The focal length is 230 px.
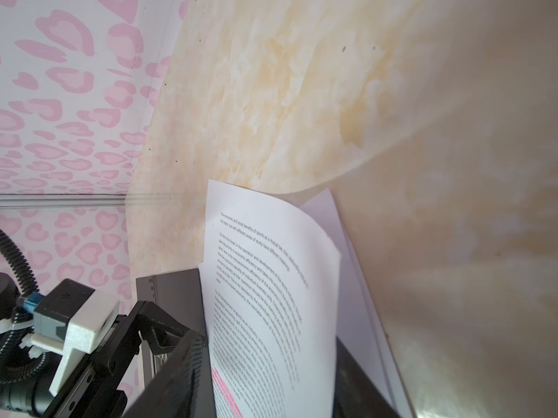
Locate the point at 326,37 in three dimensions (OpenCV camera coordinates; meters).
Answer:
(0.025, -0.086, 0.128)

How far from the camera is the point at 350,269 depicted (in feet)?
0.397

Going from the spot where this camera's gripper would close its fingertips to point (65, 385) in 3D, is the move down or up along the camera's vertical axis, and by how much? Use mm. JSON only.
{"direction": "down", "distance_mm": 88}

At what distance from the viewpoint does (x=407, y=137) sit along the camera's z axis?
0.329 ft

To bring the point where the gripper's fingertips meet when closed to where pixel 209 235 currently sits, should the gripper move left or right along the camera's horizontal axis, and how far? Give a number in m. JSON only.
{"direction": "left", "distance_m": 0.066}

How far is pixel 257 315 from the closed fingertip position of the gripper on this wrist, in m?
0.095

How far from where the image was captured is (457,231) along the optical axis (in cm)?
8.9

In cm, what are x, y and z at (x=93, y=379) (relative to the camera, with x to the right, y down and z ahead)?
(-17.1, 14.7, 19.9)

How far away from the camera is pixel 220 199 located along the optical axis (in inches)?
8.86

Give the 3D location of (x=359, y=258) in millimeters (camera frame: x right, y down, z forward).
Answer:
(38, 23, 117)

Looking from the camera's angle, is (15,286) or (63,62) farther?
(63,62)

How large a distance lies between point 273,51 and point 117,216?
915 mm

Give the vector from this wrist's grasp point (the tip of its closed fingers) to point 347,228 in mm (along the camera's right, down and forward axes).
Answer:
(44, -41, 29)

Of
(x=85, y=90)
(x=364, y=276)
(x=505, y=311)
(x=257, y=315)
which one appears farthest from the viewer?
(x=85, y=90)

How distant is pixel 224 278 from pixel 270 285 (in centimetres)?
7.3

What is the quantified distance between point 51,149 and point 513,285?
0.757 m

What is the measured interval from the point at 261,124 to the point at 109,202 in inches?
34.54

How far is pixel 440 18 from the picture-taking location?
0.091 m

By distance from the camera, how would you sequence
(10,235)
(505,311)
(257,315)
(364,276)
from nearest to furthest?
1. (505,311)
2. (364,276)
3. (257,315)
4. (10,235)

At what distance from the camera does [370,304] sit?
0.114 metres

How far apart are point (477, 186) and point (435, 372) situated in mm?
67

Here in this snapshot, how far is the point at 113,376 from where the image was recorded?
21.1 centimetres

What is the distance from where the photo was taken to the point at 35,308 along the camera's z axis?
0.486 feet

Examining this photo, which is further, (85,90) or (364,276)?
(85,90)

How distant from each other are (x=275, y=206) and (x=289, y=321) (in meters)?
0.073

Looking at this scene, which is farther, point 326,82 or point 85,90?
point 85,90

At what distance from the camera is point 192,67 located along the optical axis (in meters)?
0.269
